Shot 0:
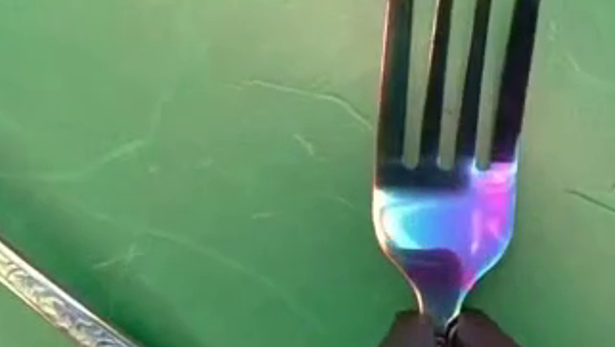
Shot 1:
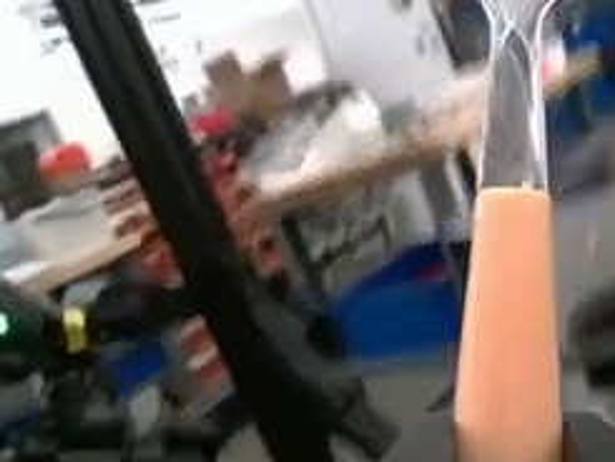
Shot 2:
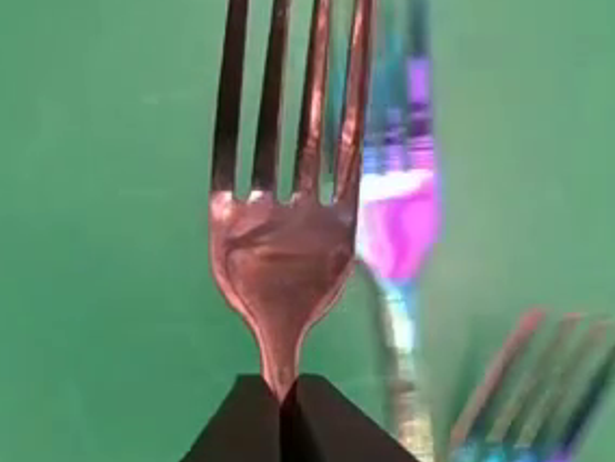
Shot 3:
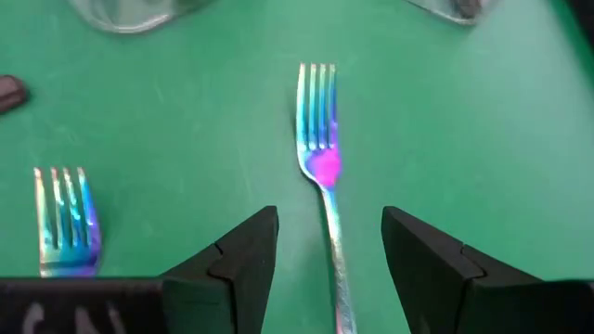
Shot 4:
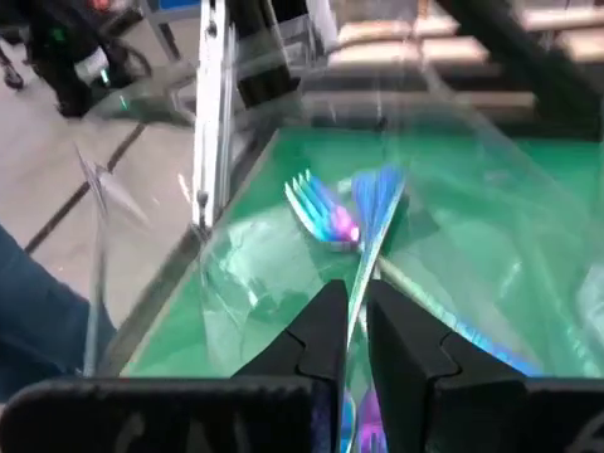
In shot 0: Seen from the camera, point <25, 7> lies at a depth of 12.8 cm.
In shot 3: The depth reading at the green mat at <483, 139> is 21.4 cm.
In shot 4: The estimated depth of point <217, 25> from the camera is 27.0 cm.
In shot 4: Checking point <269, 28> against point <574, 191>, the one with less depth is point <574, 191>.
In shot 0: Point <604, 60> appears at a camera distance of 10.8 cm.
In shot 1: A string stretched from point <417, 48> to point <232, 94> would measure 87.7 cm.
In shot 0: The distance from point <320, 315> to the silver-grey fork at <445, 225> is 3.0 cm.
